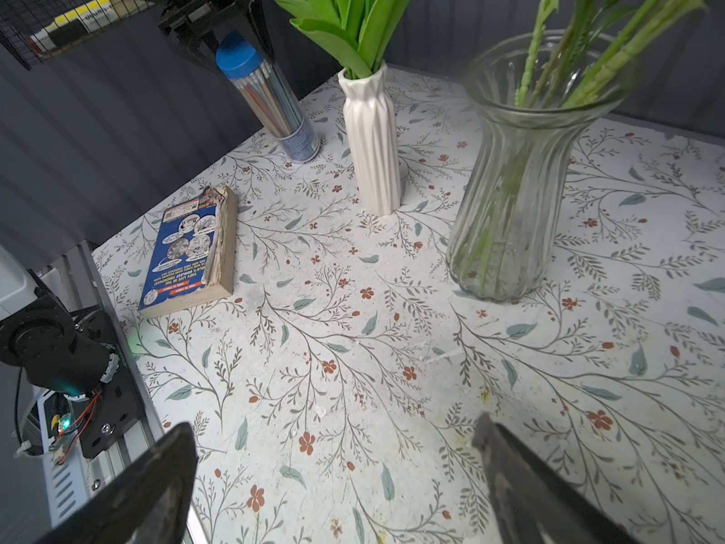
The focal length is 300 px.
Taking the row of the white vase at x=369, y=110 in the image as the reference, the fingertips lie below it.
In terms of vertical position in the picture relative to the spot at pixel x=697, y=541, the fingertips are further up.
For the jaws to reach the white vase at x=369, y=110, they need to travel 26 mm to the right, 82 mm up and 303 mm forward.
